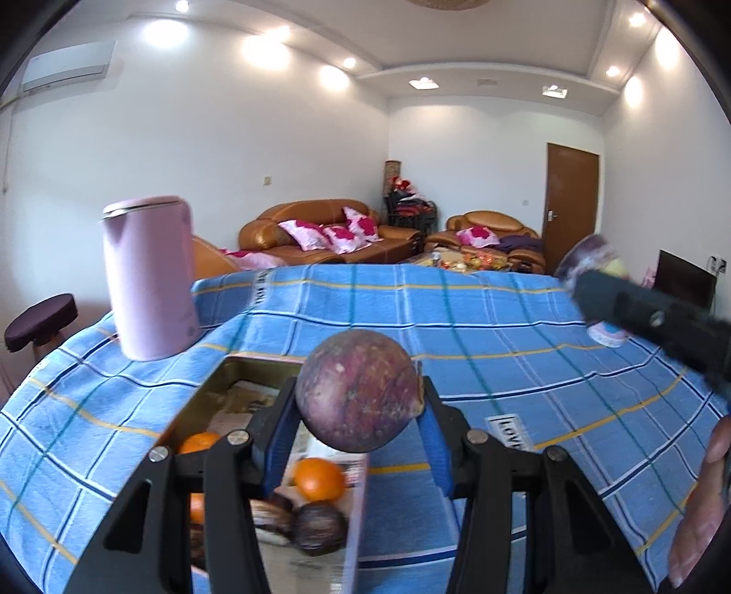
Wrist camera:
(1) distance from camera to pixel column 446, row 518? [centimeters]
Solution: 14.9 cm
